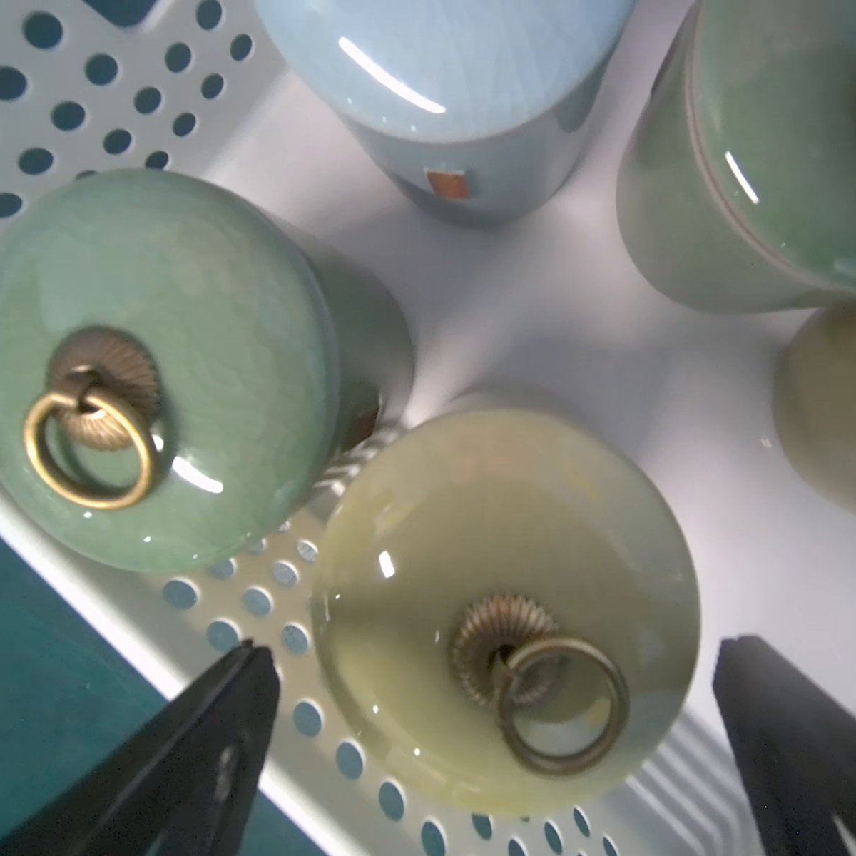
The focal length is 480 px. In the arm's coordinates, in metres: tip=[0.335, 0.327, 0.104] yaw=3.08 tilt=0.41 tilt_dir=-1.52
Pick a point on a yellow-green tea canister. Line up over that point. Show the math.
Yellow-green tea canister: pixel (501, 565)
Where the gripper would land: (490, 683)
Error right in the picture ≈ 0.002 m
Error up in the picture ≈ 0.024 m
Picture right, in the arm's axes = (cos(yaw), sin(yaw)) = (cos(3.08), sin(3.08)) = (-0.998, 0.062)
Picture up, in the arm's axes = (-sin(yaw), cos(yaw)) = (-0.062, -0.998)
Move = error right * picture right + error up * picture up = 0.002 * (-0.998, 0.062) + 0.024 * (-0.062, -0.998) = (-0.003, -0.024) m
New position = tip + move = (0.335, 0.327) + (-0.003, -0.024) = (0.332, 0.303) m
Length of the move = sqrt((-0.003)^2 + (-0.024)^2) = 0.024 m
Lined up before the move (within 0.02 m)? 0.024 >= 0.02, so no
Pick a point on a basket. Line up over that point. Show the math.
Basket: pixel (581, 333)
Where the gripper would land: (490, 683)
Error right in the picture ≈ 0.029 m
Error up in the picture ≈ 0.073 m
Picture right, in the arm's axes = (cos(yaw), sin(yaw)) = (cos(3.08), sin(3.08)) = (-0.998, 0.062)
Picture up, in the arm's axes = (-sin(yaw), cos(yaw)) = (-0.062, -0.998)
Move = error right * picture right + error up * picture up = 0.029 * (-0.998, 0.062) + 0.073 * (-0.062, -0.998) = (-0.033, -0.071) m
New position = tip + move = (0.335, 0.327) + (-0.033, -0.071) = (0.302, 0.256) m
Length of the move = sqrt((-0.033)^2 + (-0.071)^2) = 0.078 m
Lined up before the move (within 0.02 m)? 0.078 >= 0.02, so no
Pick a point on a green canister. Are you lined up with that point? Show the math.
Green canister: pixel (151, 369)
Where the gripper would land: (490, 683)
Error right in the picture ≈ -0.063 m
Error up in the picture ≈ 0.057 m
Picture right, in the arm's axes = (cos(yaw), sin(yaw)) = (cos(3.08), sin(3.08)) = (-0.998, 0.062)
Picture up, in the arm's axes = (-sin(yaw), cos(yaw)) = (-0.062, -0.998)
Move = error right * picture right + error up * picture up = -0.063 * (-0.998, 0.062) + 0.057 * (-0.062, -0.998) = (0.059, -0.061) m
New position = tip + move = (0.335, 0.327) + (0.059, -0.061) = (0.394, 0.266) m
Length of the move = sqrt(0.059^2 + (-0.061)^2) = 0.085 m
Lined up (within 0.02 m)? 0.085 >= 0.02, so no
